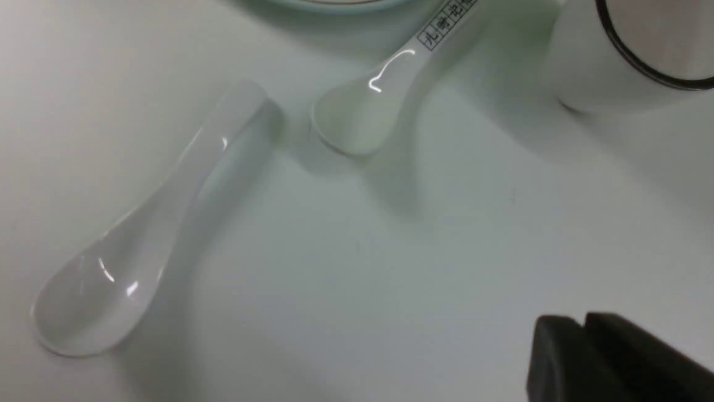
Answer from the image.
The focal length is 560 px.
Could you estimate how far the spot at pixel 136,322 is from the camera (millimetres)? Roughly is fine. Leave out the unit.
249
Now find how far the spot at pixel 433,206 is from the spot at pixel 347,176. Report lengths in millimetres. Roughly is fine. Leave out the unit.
48
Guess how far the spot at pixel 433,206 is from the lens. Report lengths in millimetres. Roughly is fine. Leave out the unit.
290
